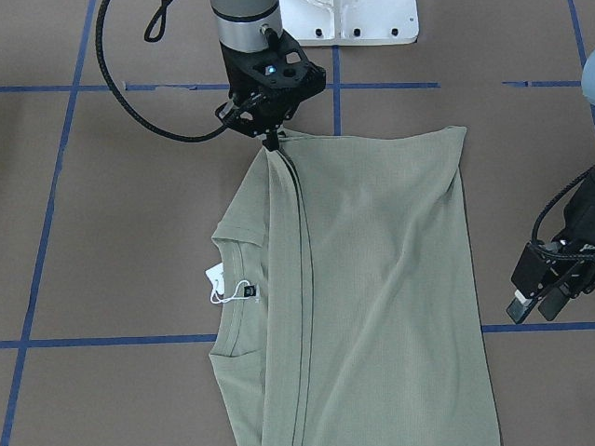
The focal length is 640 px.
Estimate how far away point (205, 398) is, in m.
0.789
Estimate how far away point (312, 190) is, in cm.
90.7
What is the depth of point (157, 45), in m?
1.010
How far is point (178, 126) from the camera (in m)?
0.961
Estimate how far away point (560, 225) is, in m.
0.917
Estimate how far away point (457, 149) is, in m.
0.934
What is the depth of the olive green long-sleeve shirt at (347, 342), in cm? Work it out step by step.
Physical span ≈ 35.5 cm
Opposite edges: (209, 360), (485, 324)
Span in pixels = √((485 − 209)² + (360 − 324)²) = 278 px
Depth = focal length × physical span / span in pixels = 640 × 35.5 / 278 = 81.7 cm
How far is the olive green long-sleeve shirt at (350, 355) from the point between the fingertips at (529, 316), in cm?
23.1
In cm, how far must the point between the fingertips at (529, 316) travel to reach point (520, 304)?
4.4
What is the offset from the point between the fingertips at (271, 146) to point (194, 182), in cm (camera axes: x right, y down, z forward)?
-11.3, 4.8, 1.5
